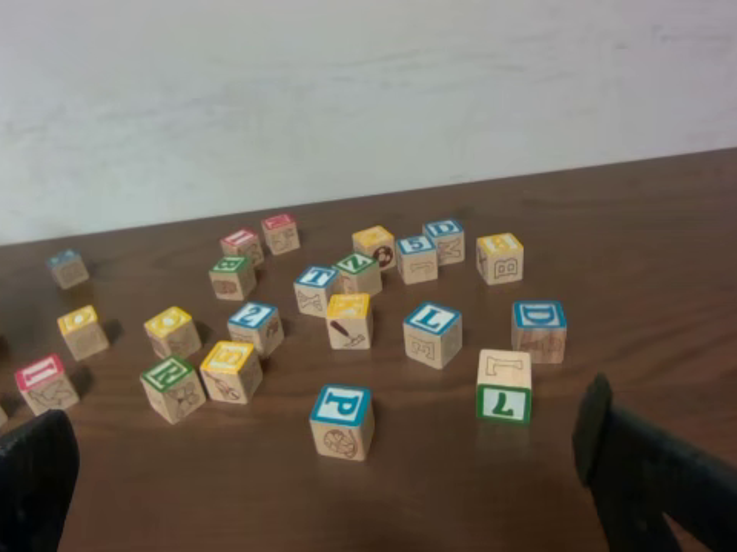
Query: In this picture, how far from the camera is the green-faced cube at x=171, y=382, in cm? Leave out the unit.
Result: 32.9
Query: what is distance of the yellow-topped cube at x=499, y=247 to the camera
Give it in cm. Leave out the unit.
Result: 41.0
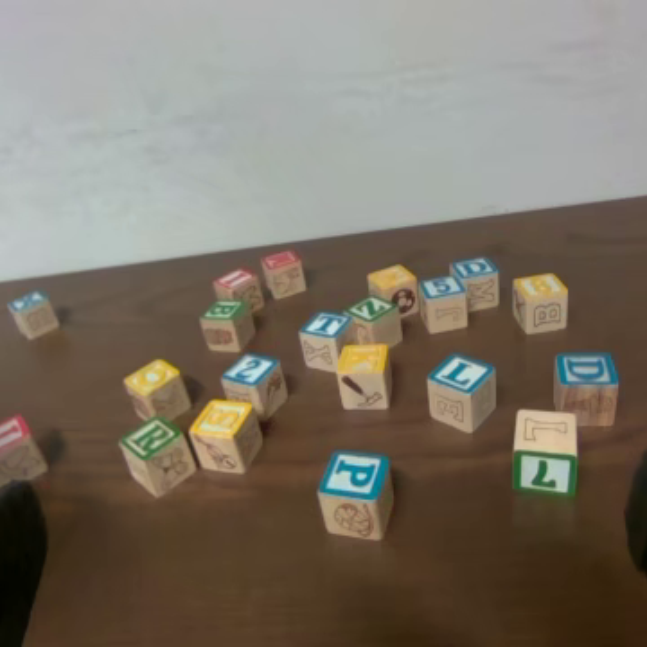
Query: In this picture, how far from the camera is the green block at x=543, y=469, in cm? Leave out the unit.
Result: 29.0
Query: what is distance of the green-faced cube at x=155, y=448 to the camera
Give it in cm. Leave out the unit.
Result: 32.9
